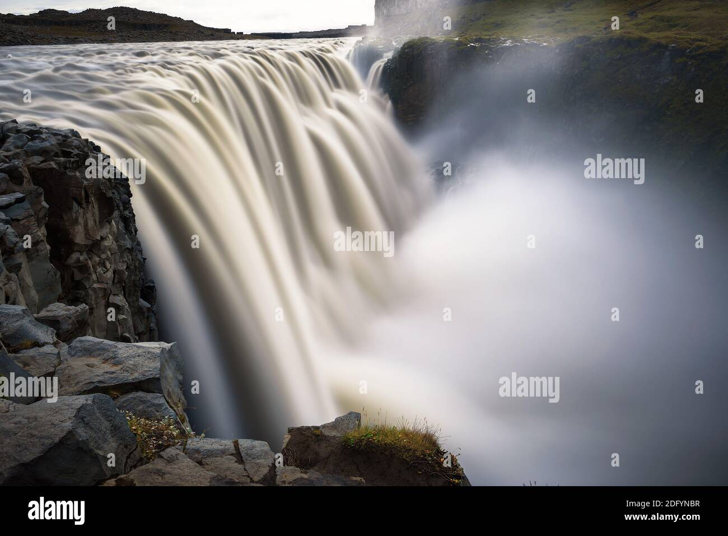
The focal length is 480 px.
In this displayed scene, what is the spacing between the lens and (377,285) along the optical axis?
51.5 ft

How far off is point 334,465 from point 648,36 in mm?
20715

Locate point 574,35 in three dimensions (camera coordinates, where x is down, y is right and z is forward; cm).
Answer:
(-1024, 929, 2106)

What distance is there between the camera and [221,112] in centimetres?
1630

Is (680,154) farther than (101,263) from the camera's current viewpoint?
Yes

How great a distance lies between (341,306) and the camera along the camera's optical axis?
1384 cm

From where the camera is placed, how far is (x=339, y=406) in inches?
410

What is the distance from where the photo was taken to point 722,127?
658 inches

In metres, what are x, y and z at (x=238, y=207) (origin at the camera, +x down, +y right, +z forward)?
(-1.69, -3.50, 13.37)

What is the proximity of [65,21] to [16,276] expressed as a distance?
5346 cm

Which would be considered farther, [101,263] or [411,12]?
[411,12]

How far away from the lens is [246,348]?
1055 centimetres

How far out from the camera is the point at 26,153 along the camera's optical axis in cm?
815

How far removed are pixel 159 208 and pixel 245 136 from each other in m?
5.49

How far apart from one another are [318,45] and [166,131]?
16059mm

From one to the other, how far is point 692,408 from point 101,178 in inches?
637

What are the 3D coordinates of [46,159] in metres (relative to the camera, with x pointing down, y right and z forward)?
(-1.89, -5.52, 8.30)

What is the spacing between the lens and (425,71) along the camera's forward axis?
73.7 feet

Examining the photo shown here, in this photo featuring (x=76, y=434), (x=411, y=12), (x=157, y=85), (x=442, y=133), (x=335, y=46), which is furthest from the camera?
(x=411, y=12)

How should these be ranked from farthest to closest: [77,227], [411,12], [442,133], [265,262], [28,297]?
1. [411,12]
2. [442,133]
3. [265,262]
4. [77,227]
5. [28,297]

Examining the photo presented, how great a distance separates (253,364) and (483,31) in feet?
93.2

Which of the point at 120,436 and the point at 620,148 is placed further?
the point at 620,148

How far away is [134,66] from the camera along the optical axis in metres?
18.5
